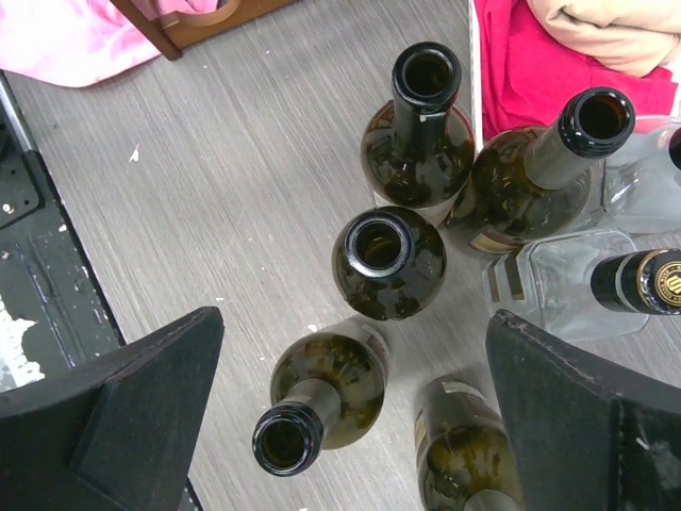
- After releasing the green labelled bottle seen at (526, 196), which way in the camera image should the wrist move to get to the wine bottle seen at (419, 138), left or right?
= left
- Which way, left or right in the camera's view, would the wine bottle seen at (419, 138) move if kicked on the side turned toward the green labelled bottle seen at (526, 196)?
= left
